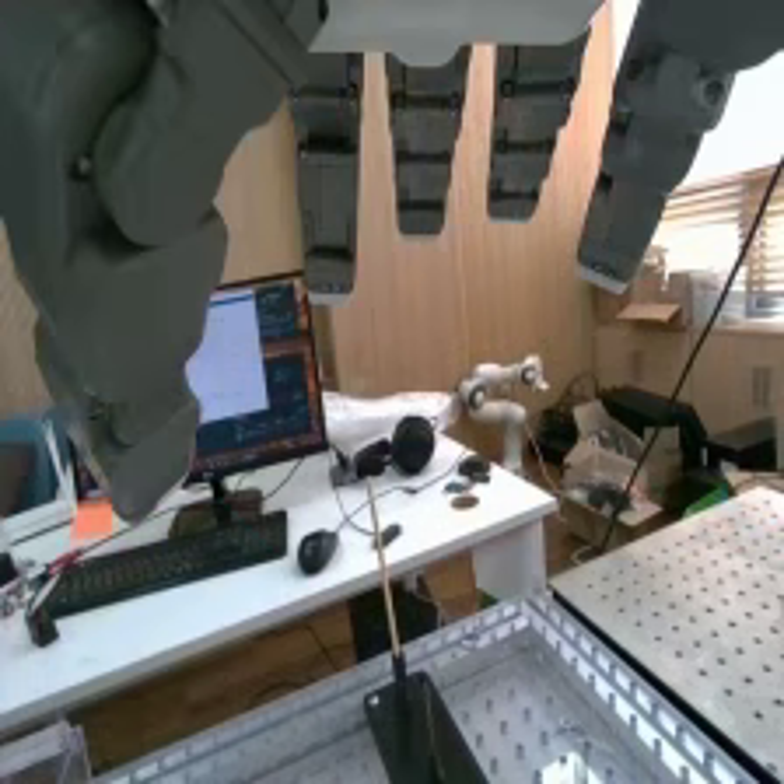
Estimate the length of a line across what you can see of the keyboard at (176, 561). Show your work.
Physical span ≈ 43.0 cm
Edges: (51, 593), (285, 535)
Apparent span = sqrt((285 - 51)^2 + (593 - 535)^2) = 241 px
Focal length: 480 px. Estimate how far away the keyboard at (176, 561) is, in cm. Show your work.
Distance from the camera = focal length * physical span / apparent span = 480 * 43.0 / 241 = 85.6 cm
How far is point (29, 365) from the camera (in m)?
2.339
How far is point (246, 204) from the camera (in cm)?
260.6
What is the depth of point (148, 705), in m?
1.723
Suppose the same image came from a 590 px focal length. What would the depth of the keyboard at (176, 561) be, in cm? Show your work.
Distance from the camera = focal length * physical span / apparent span = 590 * 43.0 / 241 = 105.3 cm
